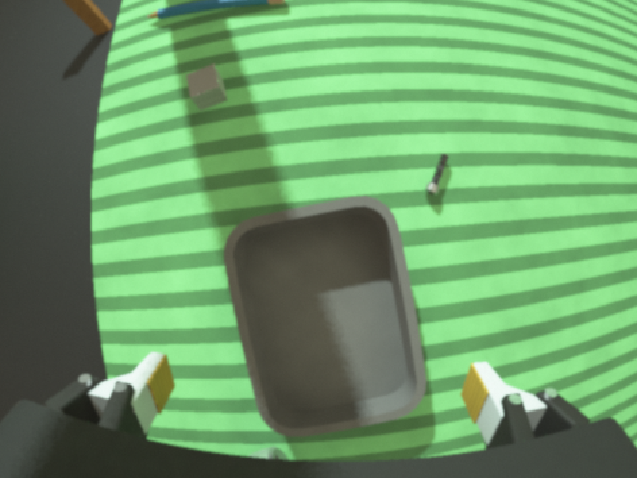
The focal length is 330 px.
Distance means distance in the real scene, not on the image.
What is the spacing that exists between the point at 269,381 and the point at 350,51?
0.250m

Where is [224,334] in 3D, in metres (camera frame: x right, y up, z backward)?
(-0.065, -0.065, -0.215)

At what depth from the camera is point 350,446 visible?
0.675 ft

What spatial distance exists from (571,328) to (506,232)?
0.338 ft

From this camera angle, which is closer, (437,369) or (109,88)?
(437,369)

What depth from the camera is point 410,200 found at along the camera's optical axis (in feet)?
0.722

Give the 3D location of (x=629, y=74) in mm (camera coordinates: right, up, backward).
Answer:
(357, 194, -227)

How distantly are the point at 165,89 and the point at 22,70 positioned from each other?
2.197 meters

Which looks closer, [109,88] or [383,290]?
[383,290]

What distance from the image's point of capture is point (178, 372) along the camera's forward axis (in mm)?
214

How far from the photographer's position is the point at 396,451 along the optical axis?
20.4 cm

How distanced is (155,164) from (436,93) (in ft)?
0.724

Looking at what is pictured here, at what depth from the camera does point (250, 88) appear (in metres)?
0.231

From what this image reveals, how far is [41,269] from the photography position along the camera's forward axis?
115.3 cm

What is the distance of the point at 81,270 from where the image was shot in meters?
1.145

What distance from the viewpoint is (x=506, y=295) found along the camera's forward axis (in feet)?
0.696

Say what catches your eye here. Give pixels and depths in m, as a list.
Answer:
- pencil (219,4): 0.232 m
- block (207,87): 0.209 m
- tray (325,316): 0.212 m
- bolt (436,176): 0.214 m
